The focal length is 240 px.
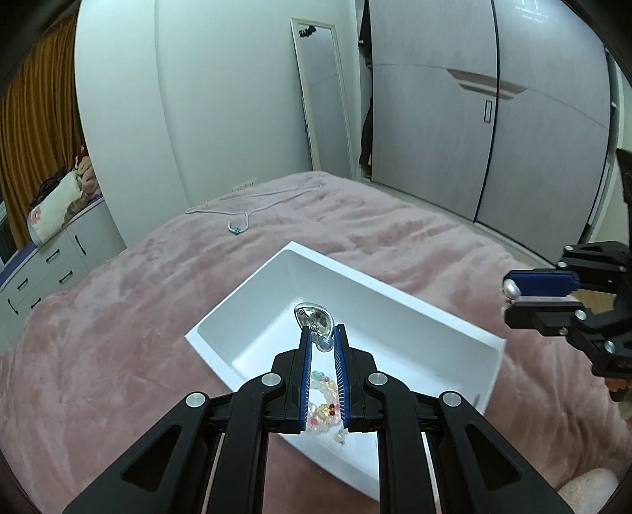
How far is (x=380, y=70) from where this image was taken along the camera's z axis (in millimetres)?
1207

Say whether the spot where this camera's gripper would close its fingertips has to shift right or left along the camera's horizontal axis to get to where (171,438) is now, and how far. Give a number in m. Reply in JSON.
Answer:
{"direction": "left", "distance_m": 0.045}

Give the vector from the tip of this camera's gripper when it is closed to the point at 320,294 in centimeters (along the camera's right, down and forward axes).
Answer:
(0.4, -0.4, 20.4)

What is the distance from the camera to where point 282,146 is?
130.4 centimetres

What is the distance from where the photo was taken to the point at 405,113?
1.30 meters

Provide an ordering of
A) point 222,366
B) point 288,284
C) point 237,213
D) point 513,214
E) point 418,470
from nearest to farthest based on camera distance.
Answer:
point 418,470 → point 222,366 → point 288,284 → point 237,213 → point 513,214

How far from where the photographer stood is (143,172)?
80.4 cm

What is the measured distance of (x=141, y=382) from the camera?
261 mm

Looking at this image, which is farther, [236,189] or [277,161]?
[277,161]

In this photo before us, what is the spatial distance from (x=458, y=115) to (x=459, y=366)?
1488mm

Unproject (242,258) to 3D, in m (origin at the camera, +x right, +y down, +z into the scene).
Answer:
(-0.142, -0.027, 0.442)

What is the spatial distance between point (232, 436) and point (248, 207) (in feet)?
1.96

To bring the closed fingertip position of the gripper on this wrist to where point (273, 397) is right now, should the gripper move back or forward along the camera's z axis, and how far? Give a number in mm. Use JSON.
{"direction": "back", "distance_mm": 55}

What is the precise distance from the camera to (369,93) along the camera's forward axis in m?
1.44

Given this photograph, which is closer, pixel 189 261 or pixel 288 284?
pixel 288 284

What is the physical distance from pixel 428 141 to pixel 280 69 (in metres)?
1.03

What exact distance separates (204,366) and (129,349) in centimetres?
15.8

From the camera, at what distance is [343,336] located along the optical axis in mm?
111

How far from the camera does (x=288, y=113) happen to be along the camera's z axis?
1205 mm

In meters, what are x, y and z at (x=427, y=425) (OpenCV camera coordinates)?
(0.037, 0.052, 0.064)

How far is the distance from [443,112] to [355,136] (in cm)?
70.3

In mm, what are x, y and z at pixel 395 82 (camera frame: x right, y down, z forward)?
(519, -1283, 1198)

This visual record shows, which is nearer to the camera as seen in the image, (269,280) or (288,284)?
(269,280)

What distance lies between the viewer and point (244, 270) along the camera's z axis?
42.0 centimetres

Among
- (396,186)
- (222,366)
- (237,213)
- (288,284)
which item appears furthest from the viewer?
(396,186)

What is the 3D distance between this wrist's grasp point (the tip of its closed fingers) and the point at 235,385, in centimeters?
11.7

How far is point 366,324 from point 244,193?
1.768 ft
